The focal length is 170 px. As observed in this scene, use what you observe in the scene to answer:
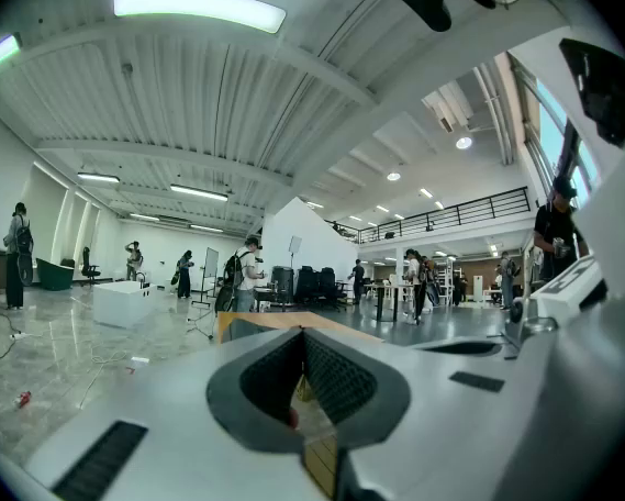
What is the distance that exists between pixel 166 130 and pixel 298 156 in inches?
80.55

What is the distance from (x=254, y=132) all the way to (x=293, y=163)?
32.55 inches

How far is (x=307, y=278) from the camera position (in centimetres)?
460.5

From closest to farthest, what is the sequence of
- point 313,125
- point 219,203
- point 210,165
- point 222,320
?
point 222,320
point 313,125
point 210,165
point 219,203

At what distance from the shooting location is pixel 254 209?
439.2 cm

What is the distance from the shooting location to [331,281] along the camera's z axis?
4702mm

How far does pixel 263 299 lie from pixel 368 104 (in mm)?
2844

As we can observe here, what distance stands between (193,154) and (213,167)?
1.332 feet

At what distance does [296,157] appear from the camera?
2.37 meters

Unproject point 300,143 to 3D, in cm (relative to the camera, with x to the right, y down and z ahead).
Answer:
(-15.2, -150.5, 206.5)

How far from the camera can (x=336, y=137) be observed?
1.76 metres

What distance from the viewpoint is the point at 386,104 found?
1181mm

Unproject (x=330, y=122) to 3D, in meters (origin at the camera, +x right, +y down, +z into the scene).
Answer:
(0.235, -1.543, 1.693)

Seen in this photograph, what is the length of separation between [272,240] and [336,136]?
126.24 inches

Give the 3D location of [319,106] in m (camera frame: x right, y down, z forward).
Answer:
(0.099, -1.592, 1.471)

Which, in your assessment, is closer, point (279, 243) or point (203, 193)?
point (203, 193)

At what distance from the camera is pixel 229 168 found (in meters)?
2.33

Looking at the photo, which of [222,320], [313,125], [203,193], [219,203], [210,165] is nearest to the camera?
[222,320]

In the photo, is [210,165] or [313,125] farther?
[210,165]

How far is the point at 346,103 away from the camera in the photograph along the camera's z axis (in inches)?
56.12

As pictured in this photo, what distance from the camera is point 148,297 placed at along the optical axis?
2443 mm

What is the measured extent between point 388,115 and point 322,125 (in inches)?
32.14
